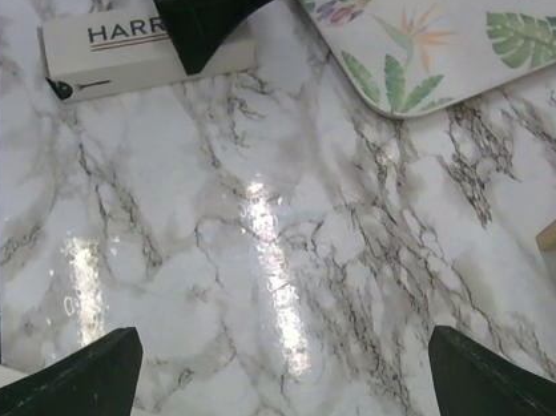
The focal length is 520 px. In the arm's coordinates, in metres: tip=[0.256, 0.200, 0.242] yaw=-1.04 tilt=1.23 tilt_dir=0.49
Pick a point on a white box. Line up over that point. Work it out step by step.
White box: at (109, 52)
Going straight down, the gripper lands at: (262, 414)
Error right in the picture ≈ -0.128 m
Error up in the picture ≈ 0.274 m
Picture right, in the arm's axes = (cos(yaw), sin(yaw)) = (cos(-1.04), sin(-1.04)) = (0.506, -0.862)
Picture up, in the arm's axes = (-sin(yaw), cos(yaw)) = (0.862, 0.506)
Move = error right × picture right + error up × picture up = -0.128 × (0.506, -0.862) + 0.274 × (0.862, 0.506) = (0.171, 0.249) m
New position = tip + move = (0.256, 0.200) + (0.171, 0.249) = (0.427, 0.449) m
Distance to move = √(0.171² + 0.249²) = 0.302 m
Already lined up (within 0.02 m)? 0.302 ≥ 0.02, so no
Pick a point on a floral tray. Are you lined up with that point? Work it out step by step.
Floral tray: at (428, 28)
Going straight down, the gripper lands at: (262, 414)
Error right in the picture ≈ 0.146 m
Error up in the picture ≈ 0.344 m
Picture right, in the arm's axes = (cos(yaw), sin(yaw)) = (cos(-1.04), sin(-1.04)) = (0.506, -0.862)
Picture up, in the arm's axes = (-sin(yaw), cos(yaw)) = (0.862, 0.506)
Move = error right × picture right + error up × picture up = 0.146 × (0.506, -0.862) + 0.344 × (0.862, 0.506) = (0.370, 0.048) m
New position = tip + move = (0.256, 0.200) + (0.370, 0.048) = (0.626, 0.248) m
Distance to move = √(0.370² + 0.048²) = 0.373 m
Lined up (within 0.02 m)? 0.373 ≥ 0.02, so no
